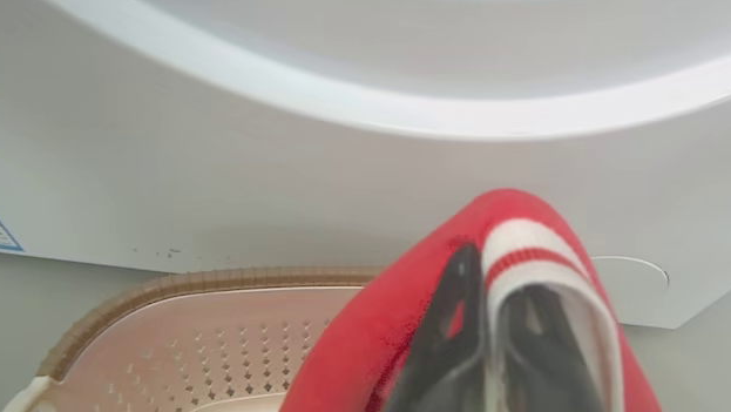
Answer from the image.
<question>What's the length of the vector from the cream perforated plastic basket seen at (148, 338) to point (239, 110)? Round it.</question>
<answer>about 15 centimetres</answer>
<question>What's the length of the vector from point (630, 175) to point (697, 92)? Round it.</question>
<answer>about 7 centimetres</answer>
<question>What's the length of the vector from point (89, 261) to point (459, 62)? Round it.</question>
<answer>about 33 centimetres</answer>
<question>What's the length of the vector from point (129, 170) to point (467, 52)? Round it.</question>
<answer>about 22 centimetres</answer>
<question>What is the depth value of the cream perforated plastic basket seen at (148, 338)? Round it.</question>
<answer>about 37 centimetres</answer>
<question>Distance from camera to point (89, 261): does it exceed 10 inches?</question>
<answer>yep</answer>
